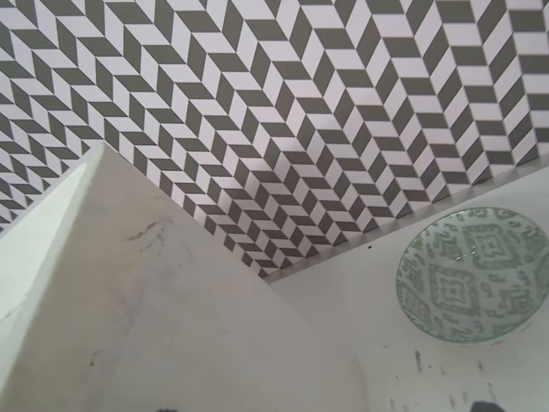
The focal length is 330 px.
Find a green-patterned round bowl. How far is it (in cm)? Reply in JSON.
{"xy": [474, 274], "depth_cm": 30.3}
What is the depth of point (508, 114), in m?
0.346
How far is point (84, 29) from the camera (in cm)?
31.6
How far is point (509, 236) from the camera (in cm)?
28.8
